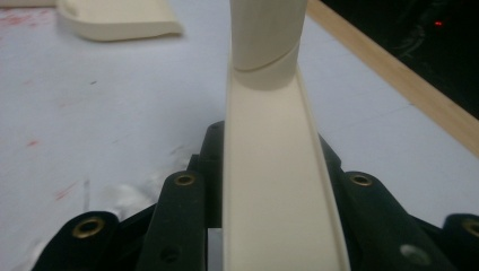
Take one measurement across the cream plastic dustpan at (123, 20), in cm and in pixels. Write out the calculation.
Physical span ≈ 10.1 cm
Edges: (68, 20), (176, 20)
Span in pixels = 176 − 68 = 108 px
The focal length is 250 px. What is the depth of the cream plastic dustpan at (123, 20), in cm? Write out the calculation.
Depth = focal length × physical span ÷ span in pixels = 250 × 10.1 ÷ 108 = 23.4 cm
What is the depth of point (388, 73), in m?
0.30
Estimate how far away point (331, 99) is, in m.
0.23
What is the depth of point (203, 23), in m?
0.28
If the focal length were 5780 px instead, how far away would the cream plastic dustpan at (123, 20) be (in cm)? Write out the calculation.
Depth = focal length × physical span ÷ span in pixels = 5780 × 10.1 ÷ 108 = 540.5 cm
